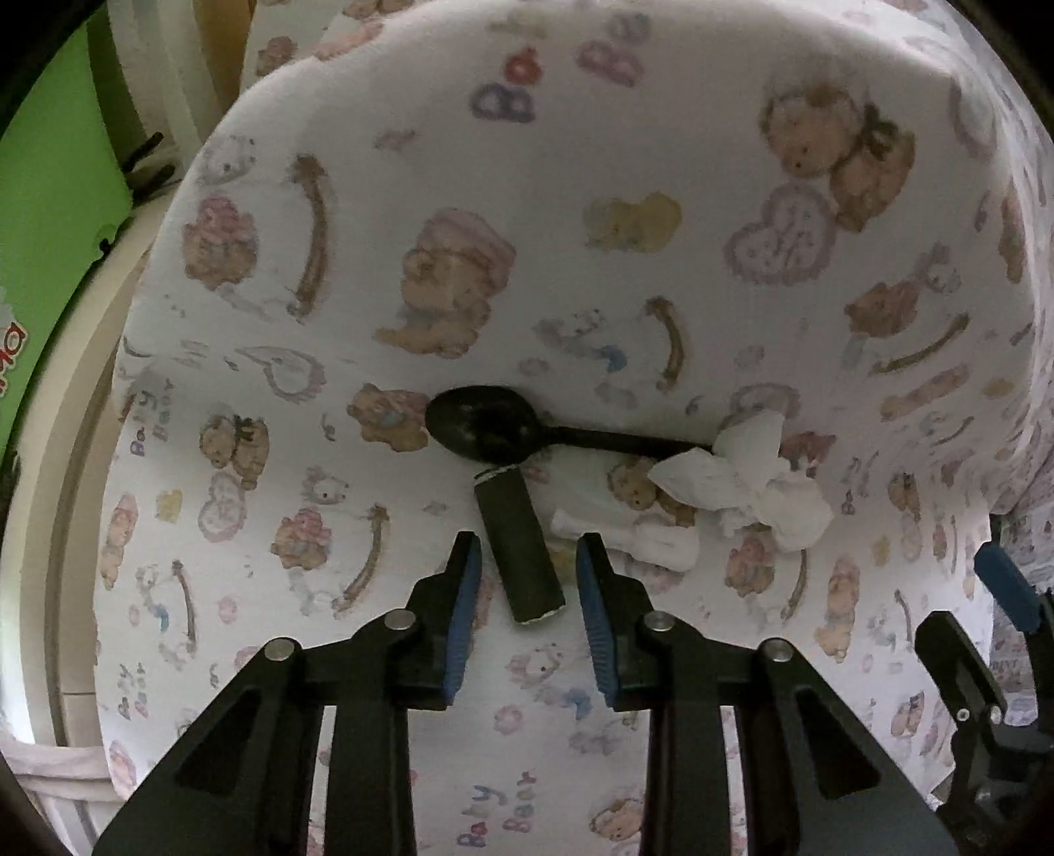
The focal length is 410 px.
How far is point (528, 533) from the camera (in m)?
0.12
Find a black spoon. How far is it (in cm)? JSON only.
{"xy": [488, 425], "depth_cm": 13.2}
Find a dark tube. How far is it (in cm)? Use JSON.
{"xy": [521, 554], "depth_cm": 12.2}
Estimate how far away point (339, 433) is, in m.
0.14
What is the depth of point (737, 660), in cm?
6.5
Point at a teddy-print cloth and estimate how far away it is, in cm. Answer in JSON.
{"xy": [593, 198], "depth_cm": 6.4}
